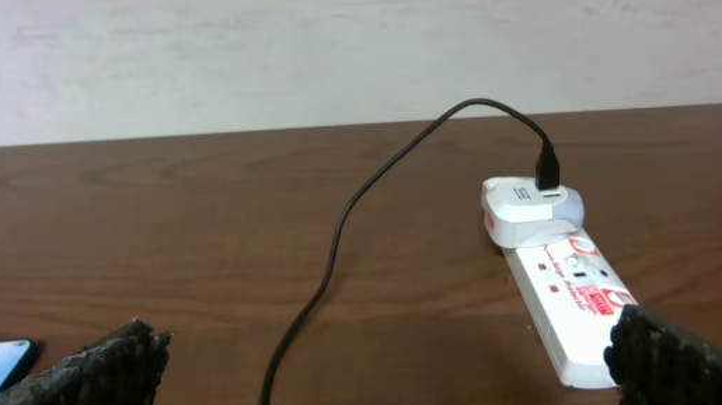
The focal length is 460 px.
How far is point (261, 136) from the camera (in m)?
0.606
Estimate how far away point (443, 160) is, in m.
0.520
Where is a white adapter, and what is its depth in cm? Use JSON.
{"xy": [523, 202], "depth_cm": 33.5}
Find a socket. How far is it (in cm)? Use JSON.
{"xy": [565, 292], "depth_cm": 29.9}
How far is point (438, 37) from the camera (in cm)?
56.5
